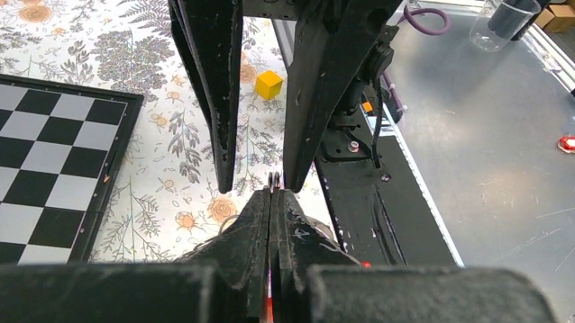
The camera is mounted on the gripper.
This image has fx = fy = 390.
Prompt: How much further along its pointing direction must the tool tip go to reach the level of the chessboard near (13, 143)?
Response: 165 millimeters

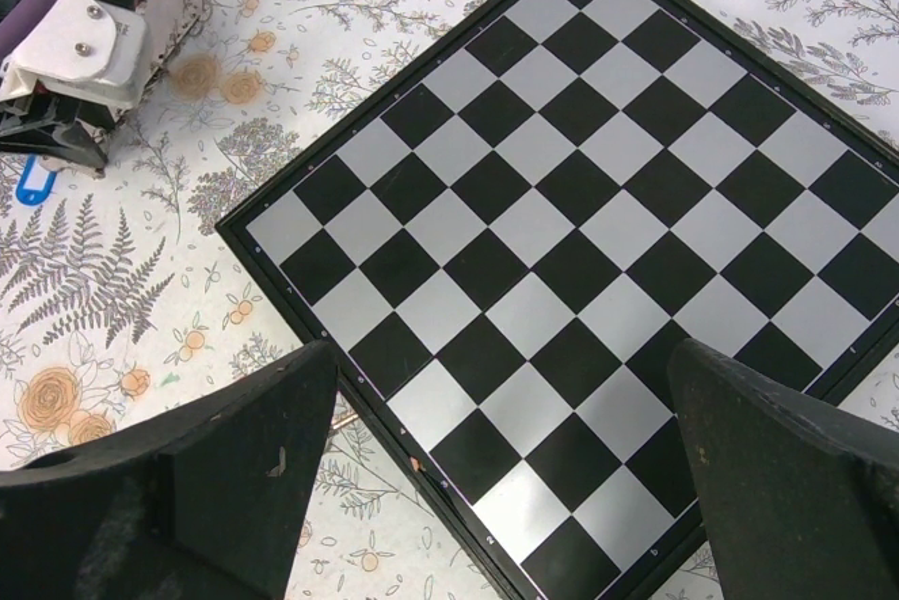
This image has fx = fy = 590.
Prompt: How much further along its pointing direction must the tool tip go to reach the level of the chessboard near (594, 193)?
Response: 172 millimeters

